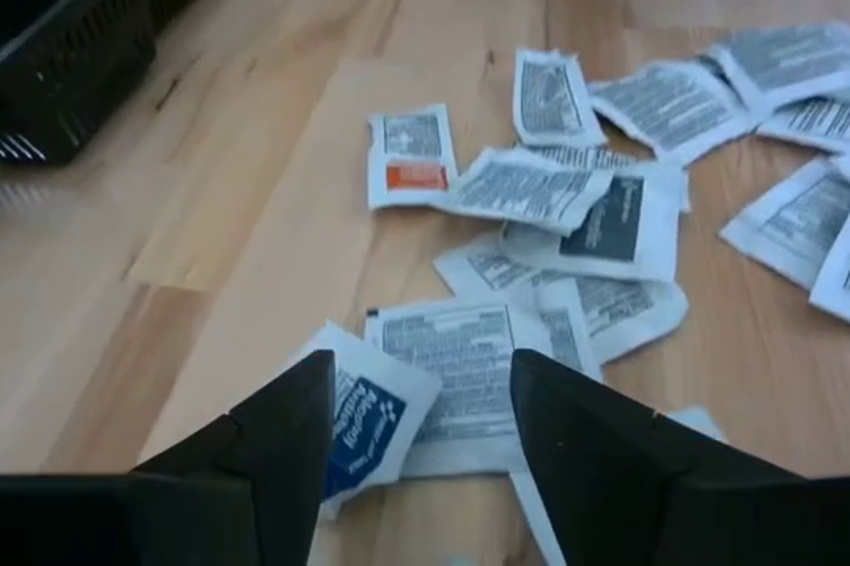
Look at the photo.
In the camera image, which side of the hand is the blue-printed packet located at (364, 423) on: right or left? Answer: Left
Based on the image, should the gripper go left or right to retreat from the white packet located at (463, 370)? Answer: Left
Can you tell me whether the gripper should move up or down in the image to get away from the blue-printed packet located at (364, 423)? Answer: Up
